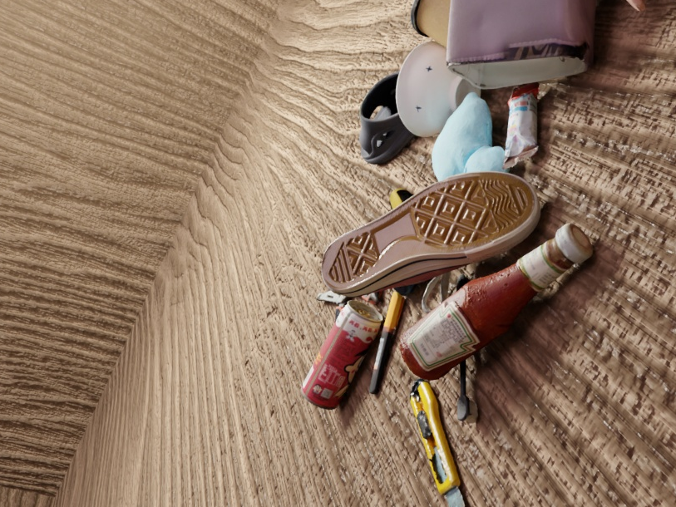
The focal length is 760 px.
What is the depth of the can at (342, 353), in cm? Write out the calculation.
Edges: (368, 303), (316, 406)
Physical span across the view ≈ 14.5 cm
Span in the image = sqrt((368 - 316)^2 + (406 - 303)^2) = 115 px
Depth = focal length * physical span / span in the image = 760 * 14.5 / 115 = 95.8 cm
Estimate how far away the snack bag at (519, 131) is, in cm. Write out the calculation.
Edges: (523, 85), (521, 161)
Physical span across the view ≈ 7.9 cm
Span in the image = sqrt((523 - 521)^2 + (161 - 85)^2) = 76 px
Depth = focal length * physical span / span in the image = 760 * 7.9 / 76 = 79.0 cm
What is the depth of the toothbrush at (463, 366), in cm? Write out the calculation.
Edges: (462, 275), (463, 420)
Physical span across the view ≈ 14.4 cm
Span in the image = sqrt((463 - 462)^2 + (420 - 275)^2) = 145 px
Depth = focal length * physical span / span in the image = 760 * 14.4 / 145 = 75.5 cm
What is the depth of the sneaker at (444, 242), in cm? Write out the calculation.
Edges: (320, 269), (537, 195)
Physical span across the view ≈ 23.5 cm
Span in the image = sqrt((537 - 320)^2 + (269 - 195)^2) = 229 px
Depth = focal length * physical span / span in the image = 760 * 23.5 / 229 = 78.0 cm
